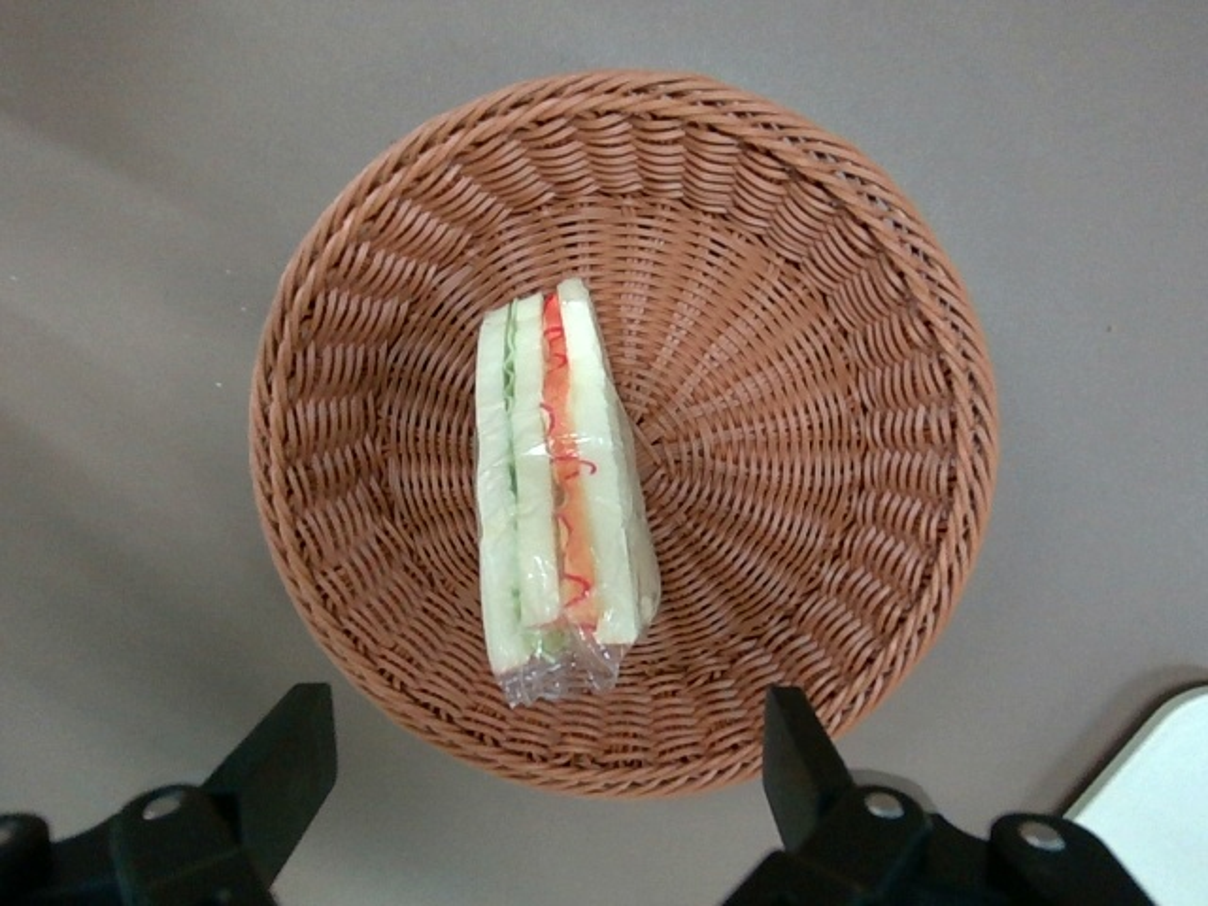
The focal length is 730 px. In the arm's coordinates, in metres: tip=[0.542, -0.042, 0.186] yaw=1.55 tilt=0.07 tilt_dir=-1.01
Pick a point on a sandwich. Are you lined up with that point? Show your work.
Sandwich: pixel (559, 491)
Going straight down, the gripper lands at: (581, 589)
Gap right in the picture ≈ -0.009 m
Gap up in the picture ≈ 0.026 m
Picture right, in the arm's axes = (cos(yaw), sin(yaw)) = (cos(1.55), sin(1.55)) = (0.021, 1.000)
Picture up, in the arm's axes = (-sin(yaw), cos(yaw)) = (-1.000, 0.021)
Move = gap right × picture right + gap up × picture up = -0.009 × (0.021, 1.000) + 0.026 × (-1.000, 0.021) = (-0.026, -0.008) m
New position = tip + move = (0.542, -0.042) + (-0.026, -0.008) = (0.516, -0.050) m
Length of the move = √((-0.026)² + (-0.008)²) = 0.027 m
Lined up (within 0.02 m)? 0.027 ≥ 0.02, so no
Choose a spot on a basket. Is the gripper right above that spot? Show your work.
Basket: pixel (793, 284)
Going straight down, the gripper lands at: (581, 589)
Gap right in the picture ≈ 0.082 m
Gap up in the picture ≈ 0.095 m
Picture right, in the arm's axes = (cos(yaw), sin(yaw)) = (cos(1.55), sin(1.55)) = (0.021, 1.000)
Picture up, in the arm's axes = (-sin(yaw), cos(yaw)) = (-1.000, 0.021)
Move = gap right × picture right + gap up × picture up = 0.082 × (0.021, 1.000) + 0.095 × (-1.000, 0.021) = (-0.093, 0.084) m
New position = tip + move = (0.542, -0.042) + (-0.093, 0.084) = (0.449, 0.042) m
Length of the move = √((-0.093)² + 0.084²) = 0.125 m
Lined up (within 0.02 m)? 0.125 ≥ 0.02, so no
